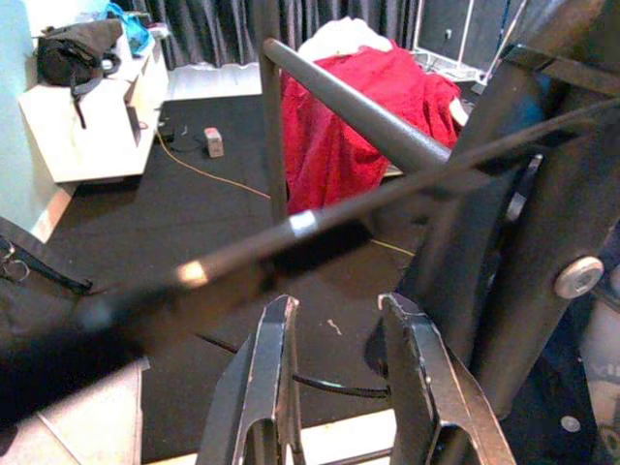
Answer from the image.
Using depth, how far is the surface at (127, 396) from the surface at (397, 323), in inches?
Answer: 26
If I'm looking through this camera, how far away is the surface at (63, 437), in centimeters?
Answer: 55
